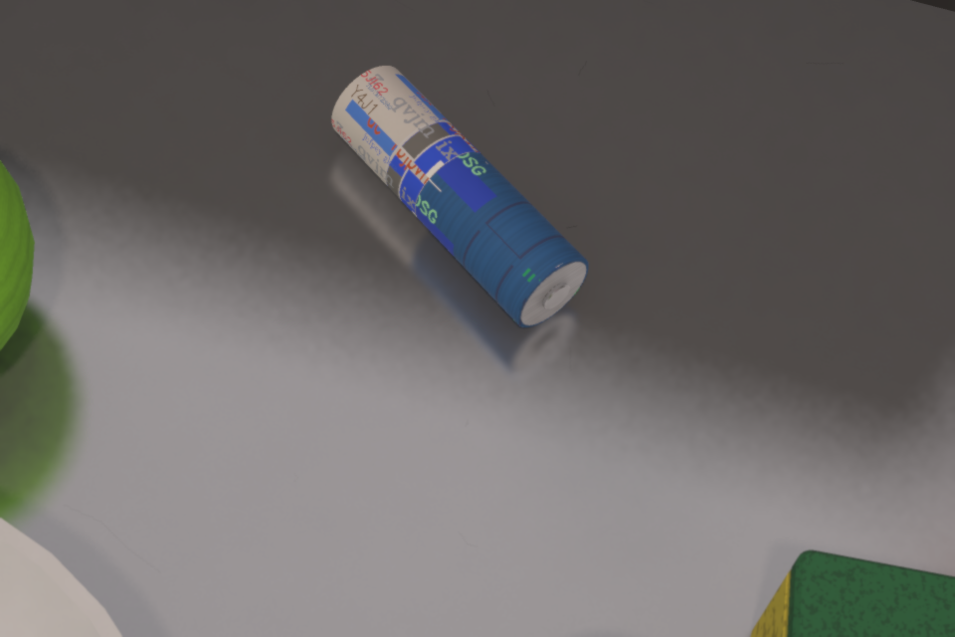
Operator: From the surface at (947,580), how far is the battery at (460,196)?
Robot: ~5.2 in
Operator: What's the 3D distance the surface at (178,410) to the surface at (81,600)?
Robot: ~2.7 in
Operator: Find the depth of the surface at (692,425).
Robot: It's roughly 12.6 in from the lens.
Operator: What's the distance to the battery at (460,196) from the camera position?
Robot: That's 12.8 in.
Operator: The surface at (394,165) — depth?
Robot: Somewhere near 13.2 in.
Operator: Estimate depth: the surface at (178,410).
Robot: Approximately 12.3 in.
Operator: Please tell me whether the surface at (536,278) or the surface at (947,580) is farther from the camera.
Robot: The surface at (536,278), by depth.
